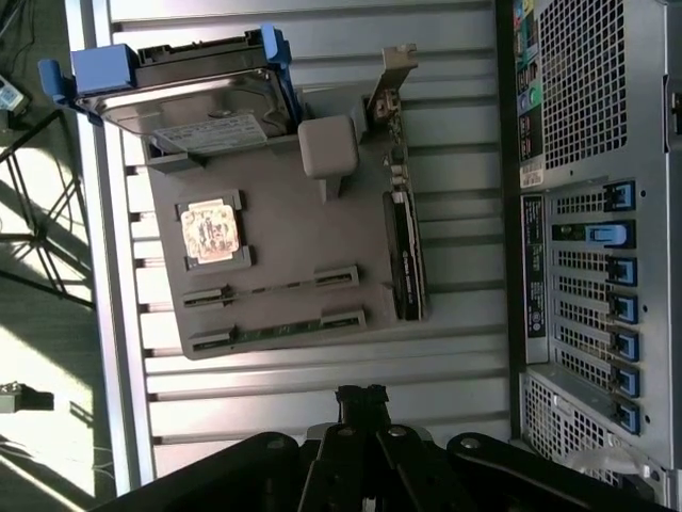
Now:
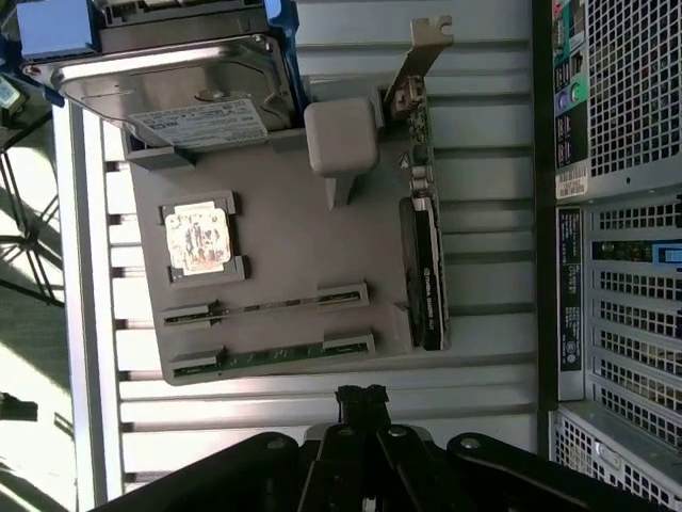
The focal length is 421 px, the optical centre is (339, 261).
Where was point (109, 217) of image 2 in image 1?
[130, 215]
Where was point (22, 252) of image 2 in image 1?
[33, 249]
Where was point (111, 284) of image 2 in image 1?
[134, 273]
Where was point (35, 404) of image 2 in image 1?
[51, 394]
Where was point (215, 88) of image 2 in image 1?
[225, 107]
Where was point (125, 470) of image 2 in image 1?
[152, 435]
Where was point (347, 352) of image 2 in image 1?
[342, 326]
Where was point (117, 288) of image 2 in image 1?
[140, 277]
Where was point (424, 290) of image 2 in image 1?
[403, 270]
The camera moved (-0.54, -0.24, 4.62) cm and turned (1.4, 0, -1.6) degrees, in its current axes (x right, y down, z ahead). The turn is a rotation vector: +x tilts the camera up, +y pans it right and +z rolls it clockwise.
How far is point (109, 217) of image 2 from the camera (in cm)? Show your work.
Same point in image 1: (130, 215)
Lens distortion: small
With the camera's turn undone = (130, 215) rotated by (-1.4, 0, 1.6) degrees = (132, 220)
Shift in x = 132 - 109 = 23 px
Pixels from centre = 132 - 339 = -207 px
Depth = (focal length * move right - pixels from centre * move ahead) / shift = (421 * (-0.54) - (-207) * 4.62) / 23 = (-227.34 - (-956.34)) / 23 = 729 / 23 = 31.7 cm
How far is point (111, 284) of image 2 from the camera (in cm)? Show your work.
Same point in image 1: (134, 273)
Lens distortion: small
With the camera's turn undone = (134, 273) rotated by (-1.4, 0, 1.6) degrees = (133, 278)
Shift in x = 133 - 111 = 22 px
Pixels from centre = 133 - 339 = -206 px
Depth = (focal length * move right - pixels from centre * move ahead) / shift = (421 * (-0.54) - (-206) * 4.62) / 22 = (-227.34 - (-951.72)) / 22 = 724.38 / 22 = 32.9 cm
